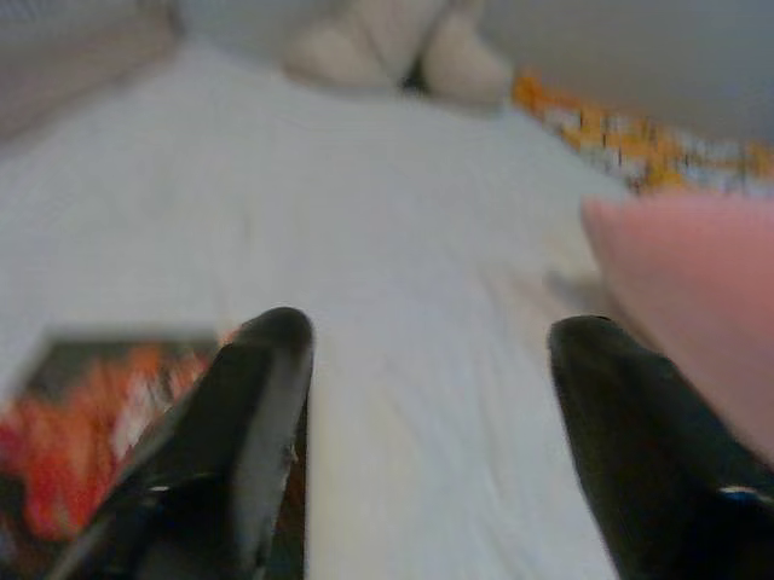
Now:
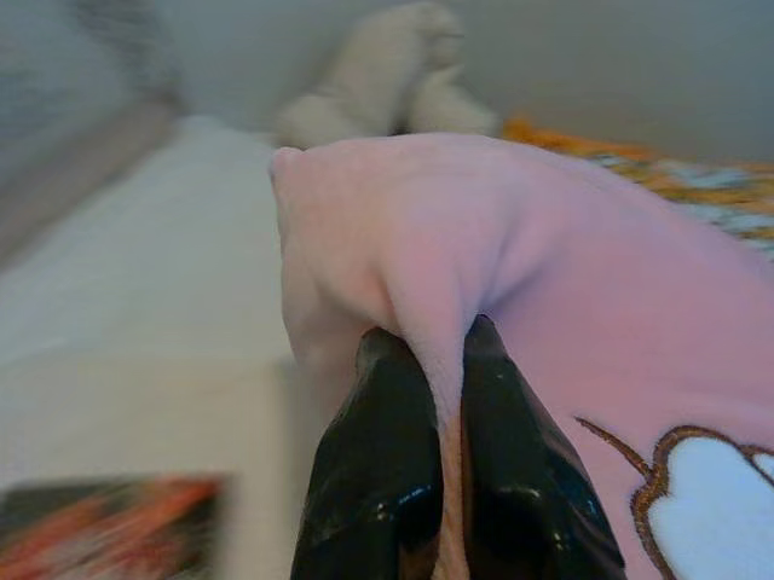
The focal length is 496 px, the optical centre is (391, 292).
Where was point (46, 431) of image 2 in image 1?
[70, 289]
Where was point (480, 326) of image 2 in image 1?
on the gripper
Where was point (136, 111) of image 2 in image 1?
[138, 21]
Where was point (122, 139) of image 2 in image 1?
[124, 46]
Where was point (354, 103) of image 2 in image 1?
[371, 39]
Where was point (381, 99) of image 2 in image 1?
[399, 38]
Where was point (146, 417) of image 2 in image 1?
[180, 288]
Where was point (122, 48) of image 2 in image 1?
out of view
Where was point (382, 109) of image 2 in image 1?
[399, 49]
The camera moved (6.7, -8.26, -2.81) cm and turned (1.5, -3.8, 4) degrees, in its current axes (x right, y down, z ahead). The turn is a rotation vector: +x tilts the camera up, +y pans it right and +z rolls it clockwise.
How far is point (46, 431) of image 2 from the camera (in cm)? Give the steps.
Same point in image 1: (70, 289)
Lens distortion: small
Corrected for the turn = (70, 289) rotated by (-1.5, 3.8, -4) degrees = (116, 322)
Shift in y = 322 - 431 = -109 px
Pixels from centre = 322 - 292 = 30 px
Depth = (focal length * move down - pixels from centre * move ahead) / shift = (496 * (-8.26) - 30 * (-2.81)) / (-109) = (-4096.96 - (-84.3)) / (-109) = -4012.66 / (-109) = 36.8 cm
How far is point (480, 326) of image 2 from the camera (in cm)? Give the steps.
Same point in image 1: it moves with the camera, so can't triangulate
Estimated depth ~ 8.0 cm
